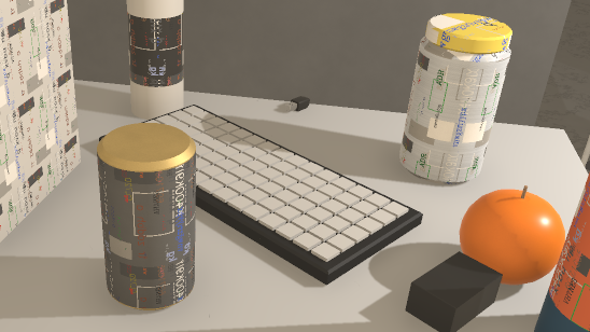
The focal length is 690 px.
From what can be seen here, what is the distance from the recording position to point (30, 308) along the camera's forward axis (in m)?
0.477

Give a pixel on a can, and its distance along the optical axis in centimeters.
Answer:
(148, 213), 44.4 centimeters

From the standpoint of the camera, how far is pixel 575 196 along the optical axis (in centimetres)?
68.9

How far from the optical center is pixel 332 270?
0.530 metres

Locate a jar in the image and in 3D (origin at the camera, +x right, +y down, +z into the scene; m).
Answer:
[454, 97], at (0.142, -0.061, 0.641)

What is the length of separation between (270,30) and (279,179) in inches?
14.61

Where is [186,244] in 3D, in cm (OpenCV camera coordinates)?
(-7.6, 5.4, 47.6)

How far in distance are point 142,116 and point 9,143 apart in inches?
9.51

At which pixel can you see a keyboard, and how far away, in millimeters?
[288, 197], 610 millimeters

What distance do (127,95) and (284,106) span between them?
189 millimetres

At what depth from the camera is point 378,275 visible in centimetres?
55.1

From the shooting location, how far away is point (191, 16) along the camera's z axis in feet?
3.123

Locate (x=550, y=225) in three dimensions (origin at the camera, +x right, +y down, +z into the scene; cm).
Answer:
(18.5, 4.4, 52.2)

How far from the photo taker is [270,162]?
0.665 metres

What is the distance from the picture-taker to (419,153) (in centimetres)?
68.0

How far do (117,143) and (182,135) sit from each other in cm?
4.5

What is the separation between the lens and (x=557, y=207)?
66.8 centimetres
